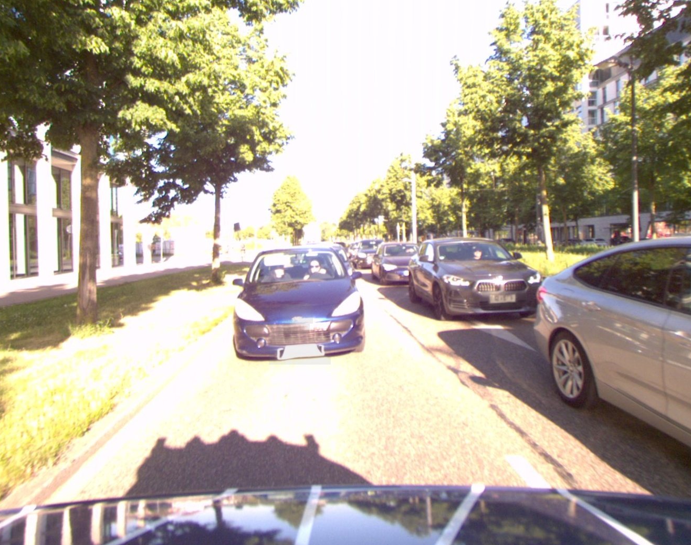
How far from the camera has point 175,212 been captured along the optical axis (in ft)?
56.6

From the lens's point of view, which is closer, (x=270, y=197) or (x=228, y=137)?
(x=228, y=137)

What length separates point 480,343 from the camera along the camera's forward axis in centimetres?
755

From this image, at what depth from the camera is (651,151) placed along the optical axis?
27.5 m

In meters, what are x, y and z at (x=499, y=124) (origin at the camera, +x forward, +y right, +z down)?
(17.43, 5.53, -5.40)

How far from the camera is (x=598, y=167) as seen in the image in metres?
39.9

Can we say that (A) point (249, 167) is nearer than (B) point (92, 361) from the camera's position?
No

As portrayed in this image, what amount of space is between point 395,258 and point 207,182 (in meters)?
7.64

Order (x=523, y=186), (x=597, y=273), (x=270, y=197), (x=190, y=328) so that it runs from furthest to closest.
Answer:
(x=270, y=197) > (x=523, y=186) > (x=190, y=328) > (x=597, y=273)

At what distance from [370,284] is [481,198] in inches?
1762

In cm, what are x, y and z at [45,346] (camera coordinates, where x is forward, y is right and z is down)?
(781, -505, 125)

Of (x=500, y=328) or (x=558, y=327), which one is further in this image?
(x=500, y=328)

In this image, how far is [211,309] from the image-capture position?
11.1 m

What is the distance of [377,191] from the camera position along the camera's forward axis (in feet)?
186

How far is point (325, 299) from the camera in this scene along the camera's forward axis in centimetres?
634

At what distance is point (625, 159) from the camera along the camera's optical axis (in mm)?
28874

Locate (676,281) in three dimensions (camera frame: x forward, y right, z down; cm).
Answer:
(327, 215, 5)

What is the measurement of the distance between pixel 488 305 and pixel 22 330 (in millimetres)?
8786

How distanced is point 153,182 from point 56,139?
30.7 ft

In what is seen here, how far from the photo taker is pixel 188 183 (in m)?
15.3

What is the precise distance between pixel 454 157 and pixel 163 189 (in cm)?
1872

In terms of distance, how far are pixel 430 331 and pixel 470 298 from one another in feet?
3.00

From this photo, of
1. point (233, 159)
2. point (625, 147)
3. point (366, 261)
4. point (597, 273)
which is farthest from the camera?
point (625, 147)
